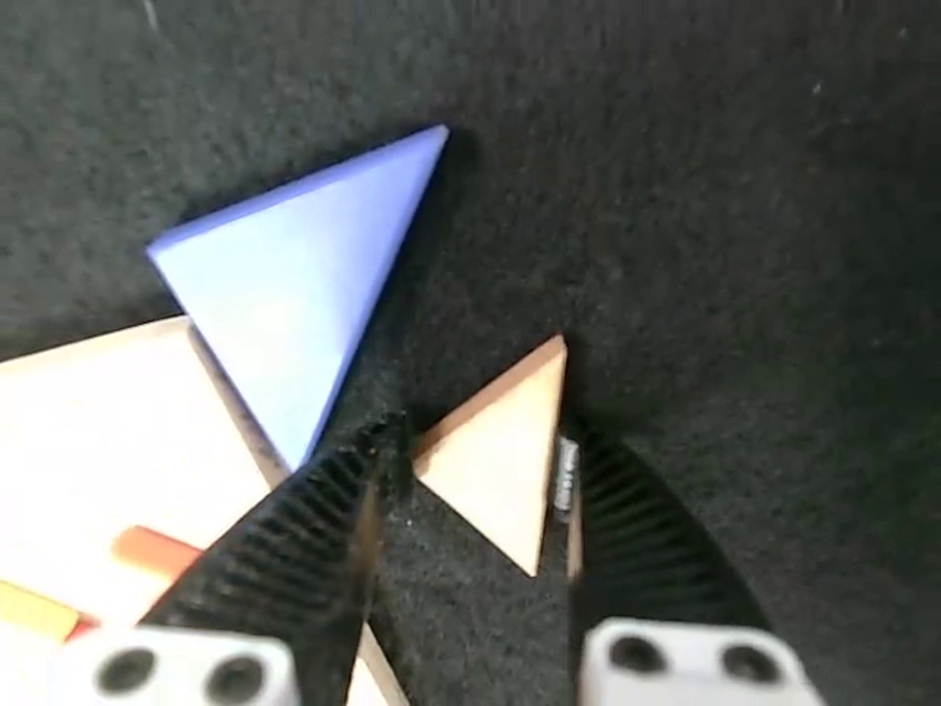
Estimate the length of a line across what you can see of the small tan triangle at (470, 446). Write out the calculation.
True size ≈ 2.5 cm
Edges: (419, 440), (553, 456)
Apparent size = √((553 - 419)² + (456 - 440)²) = 135 px
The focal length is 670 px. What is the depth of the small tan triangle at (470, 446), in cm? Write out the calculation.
Distance = focal length · true size / apparent size = 670 · 2.5 / 135 = 12.4 cm
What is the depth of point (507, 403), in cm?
11.5
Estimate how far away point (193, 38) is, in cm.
9.5
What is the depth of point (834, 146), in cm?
9.7
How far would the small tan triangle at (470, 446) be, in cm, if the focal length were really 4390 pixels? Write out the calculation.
Distance = focal length · true size / apparent size = 4390 · 2.5 / 135 = 81.3 cm
